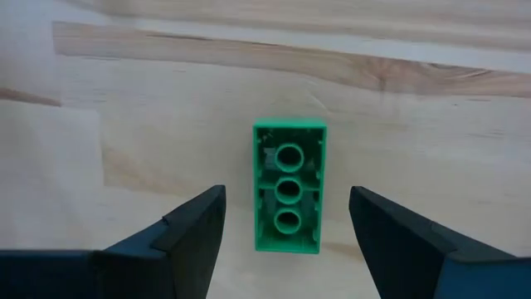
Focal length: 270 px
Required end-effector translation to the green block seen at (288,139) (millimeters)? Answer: Left by 0 millimeters, then up by 18 millimeters, then forward by 23 millimeters
